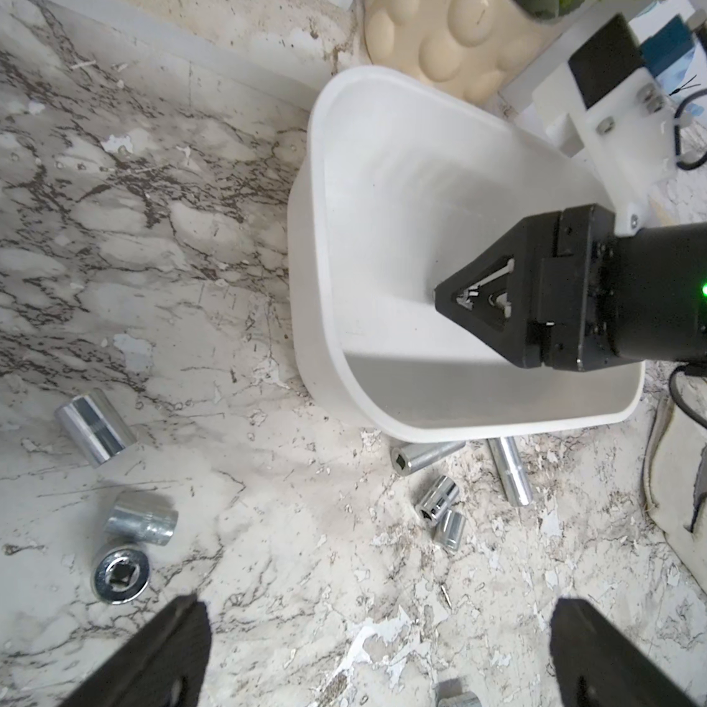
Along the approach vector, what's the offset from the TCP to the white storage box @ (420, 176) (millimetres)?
229 mm in the pointing direction.

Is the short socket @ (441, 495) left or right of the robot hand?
My answer: right.

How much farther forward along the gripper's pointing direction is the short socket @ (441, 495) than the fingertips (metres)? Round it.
0.13 m from the fingertips.

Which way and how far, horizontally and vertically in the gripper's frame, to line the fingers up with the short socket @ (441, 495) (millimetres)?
The gripper should go 38 mm right and 81 mm down.

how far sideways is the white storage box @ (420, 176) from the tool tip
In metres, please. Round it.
0.03 m right, more or less.

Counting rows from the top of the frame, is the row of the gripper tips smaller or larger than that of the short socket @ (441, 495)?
The row number is larger for the gripper tips.

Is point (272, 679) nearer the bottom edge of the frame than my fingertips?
Yes.

